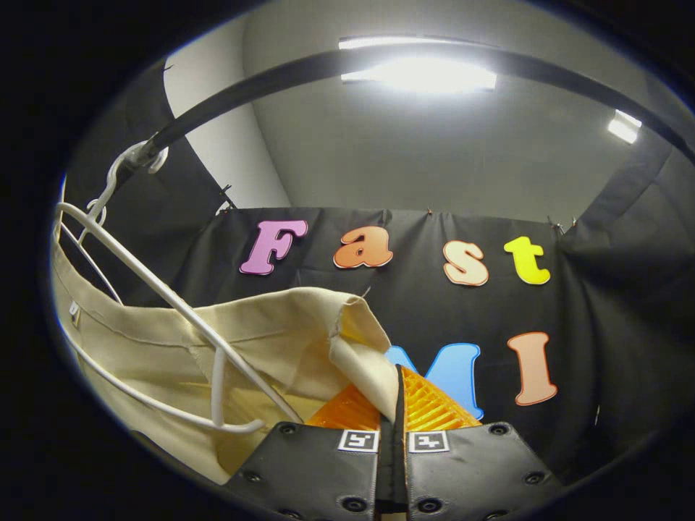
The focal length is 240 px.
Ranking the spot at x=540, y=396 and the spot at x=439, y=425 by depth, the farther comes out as the spot at x=540, y=396.
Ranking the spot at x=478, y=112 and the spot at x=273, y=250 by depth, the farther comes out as the spot at x=478, y=112.
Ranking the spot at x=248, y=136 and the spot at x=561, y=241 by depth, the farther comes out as the spot at x=248, y=136.
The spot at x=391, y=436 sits six centimetres from the camera.
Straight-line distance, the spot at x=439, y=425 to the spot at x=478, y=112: two hundred twenty-seven centimetres.
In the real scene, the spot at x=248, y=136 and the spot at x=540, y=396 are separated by two hundred ninety-one centimetres, point to point.
